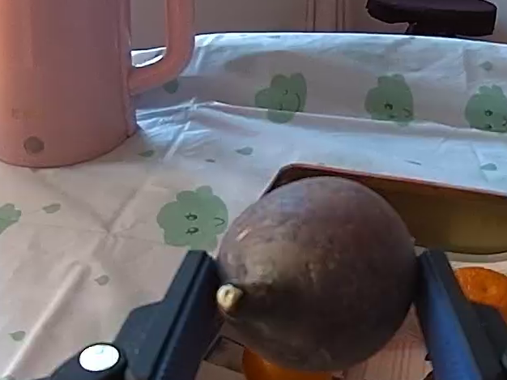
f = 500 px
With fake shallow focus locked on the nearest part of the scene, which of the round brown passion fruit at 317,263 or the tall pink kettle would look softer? the tall pink kettle
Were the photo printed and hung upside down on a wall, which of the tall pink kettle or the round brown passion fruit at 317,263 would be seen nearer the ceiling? the round brown passion fruit
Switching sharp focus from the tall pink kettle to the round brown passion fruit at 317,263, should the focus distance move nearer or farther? nearer
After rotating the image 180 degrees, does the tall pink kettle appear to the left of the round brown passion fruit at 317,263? no
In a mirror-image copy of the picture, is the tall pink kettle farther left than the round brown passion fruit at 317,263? no
